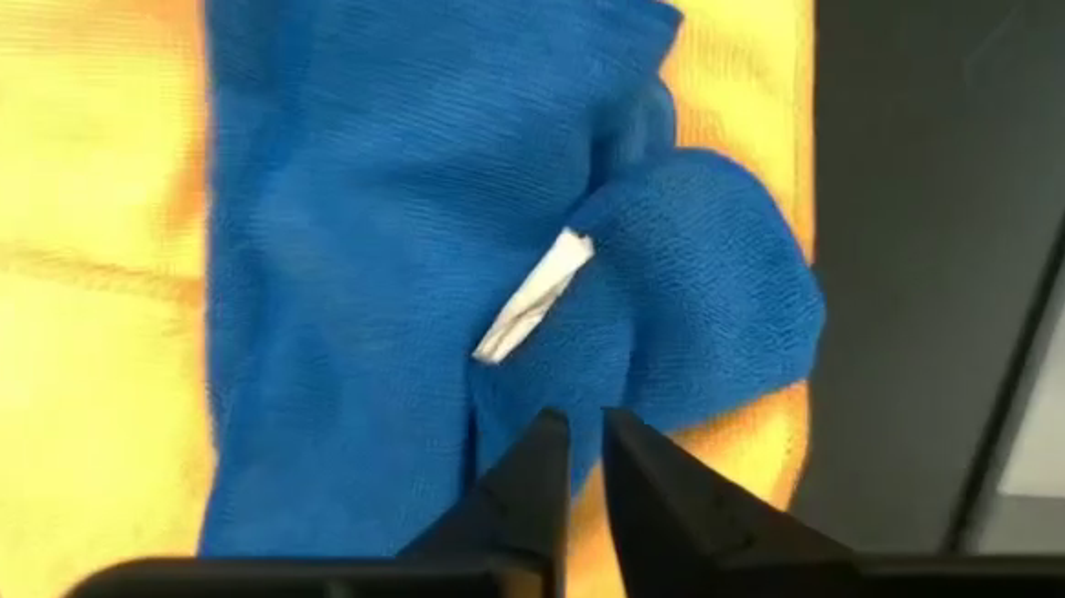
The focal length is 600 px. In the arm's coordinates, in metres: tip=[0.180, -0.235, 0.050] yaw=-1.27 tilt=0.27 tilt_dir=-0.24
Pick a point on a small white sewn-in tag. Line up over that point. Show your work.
Small white sewn-in tag: at (540, 289)
Where the gripper would land: (551, 395)
Offset right in the picture ~ -0.002 m
Offset up in the picture ~ 0.027 m
Picture right, in the arm's axes = (cos(yaw), sin(yaw)) = (cos(-1.27), sin(-1.27)) = (0.296, -0.955)
Picture up, in the arm's axes = (-sin(yaw), cos(yaw)) = (0.955, 0.296)
Move = offset right * picture right + offset up * picture up = -0.002 * (0.296, -0.955) + 0.027 * (0.955, 0.296) = (0.025, 0.010) m
New position = tip + move = (0.180, -0.235) + (0.025, 0.010) = (0.205, -0.225) m
Distance to move = sqrt(0.025**2 + 0.010**2) = 0.027 m
Lined up before moving (within 0.02 m)? 0.027 >= 0.02, so no
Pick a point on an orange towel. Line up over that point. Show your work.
Orange towel: at (77, 458)
Where the gripper would land: (551, 395)
Offset right in the picture ~ -0.118 m
Offset up in the picture ~ -0.015 m
Picture right, in the arm's axes = (cos(yaw), sin(yaw)) = (cos(-1.27), sin(-1.27)) = (0.296, -0.955)
Picture up, in the arm's axes = (-sin(yaw), cos(yaw)) = (0.955, 0.296)
Move = offset right * picture right + offset up * picture up = -0.118 * (0.296, -0.955) + (-0.015) * (0.955, 0.296) = (-0.049, 0.108) m
New position = tip + move = (0.180, -0.235) + (-0.049, 0.108) = (0.131, -0.127) m
Distance to move = sqrt((-0.049)**2 + 0.108**2) = 0.119 m
Lined up before moving (within 0.02 m)? 0.119 >= 0.02, so no
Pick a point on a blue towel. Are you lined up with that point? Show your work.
Blue towel: at (443, 128)
Where the gripper would land: (551, 395)
Offset right in the picture ~ -0.025 m
Offset up in the picture ~ 0.062 m
Picture right, in the arm's axes = (cos(yaw), sin(yaw)) = (cos(-1.27), sin(-1.27)) = (0.296, -0.955)
Picture up, in the arm's axes = (-sin(yaw), cos(yaw)) = (0.955, 0.296)
Move = offset right * picture right + offset up * picture up = -0.025 * (0.296, -0.955) + 0.062 * (0.955, 0.296) = (0.052, 0.042) m
New position = tip + move = (0.180, -0.235) + (0.052, 0.042) = (0.232, -0.193) m
Distance to move = sqrt(0.052**2 + 0.042**2) = 0.067 m
Lined up (within 0.02 m)? 0.067 >= 0.02, so no
